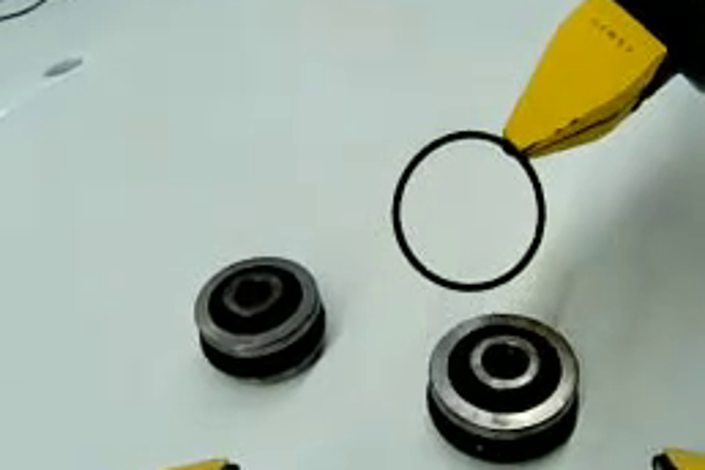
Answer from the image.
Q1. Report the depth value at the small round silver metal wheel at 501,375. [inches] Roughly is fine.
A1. 6 in

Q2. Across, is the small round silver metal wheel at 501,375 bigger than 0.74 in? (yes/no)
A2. yes

